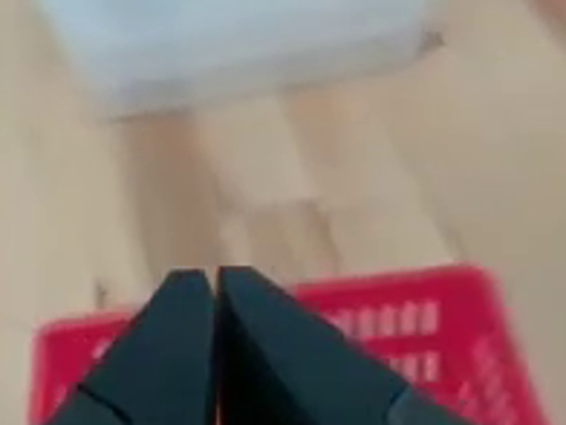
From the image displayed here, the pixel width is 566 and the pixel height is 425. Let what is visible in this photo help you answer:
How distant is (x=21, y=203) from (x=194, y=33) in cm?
11.7

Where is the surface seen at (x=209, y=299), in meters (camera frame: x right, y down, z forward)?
(-0.008, 0.009, 0.096)

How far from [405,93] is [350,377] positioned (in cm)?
40.0

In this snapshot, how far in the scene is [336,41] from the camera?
0.46 m

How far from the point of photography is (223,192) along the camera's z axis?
0.43 meters

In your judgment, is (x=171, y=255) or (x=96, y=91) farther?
(x=96, y=91)

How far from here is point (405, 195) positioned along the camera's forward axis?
42.6 cm

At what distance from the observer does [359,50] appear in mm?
472

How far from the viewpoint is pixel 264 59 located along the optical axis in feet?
1.52

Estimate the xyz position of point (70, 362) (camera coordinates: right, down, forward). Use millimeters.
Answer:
(-74, 52, 320)

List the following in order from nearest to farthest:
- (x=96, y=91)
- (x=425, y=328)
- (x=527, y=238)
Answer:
(x=425, y=328) → (x=527, y=238) → (x=96, y=91)

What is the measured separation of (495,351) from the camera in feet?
1.01

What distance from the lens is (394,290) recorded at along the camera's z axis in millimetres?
325

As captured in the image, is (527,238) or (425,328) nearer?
(425,328)

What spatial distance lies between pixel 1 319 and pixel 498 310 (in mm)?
206

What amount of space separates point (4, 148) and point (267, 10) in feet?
0.50

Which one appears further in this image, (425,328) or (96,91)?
(96,91)

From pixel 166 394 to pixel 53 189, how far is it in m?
0.39

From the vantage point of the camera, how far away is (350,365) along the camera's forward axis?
0.08 m

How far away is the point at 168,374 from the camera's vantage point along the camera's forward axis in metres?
0.08

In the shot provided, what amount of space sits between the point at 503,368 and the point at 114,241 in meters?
0.19

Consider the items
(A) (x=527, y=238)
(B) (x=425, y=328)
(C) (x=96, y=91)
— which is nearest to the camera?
(B) (x=425, y=328)

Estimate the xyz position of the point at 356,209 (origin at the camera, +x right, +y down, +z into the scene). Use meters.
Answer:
(0.030, -0.002, 0.423)
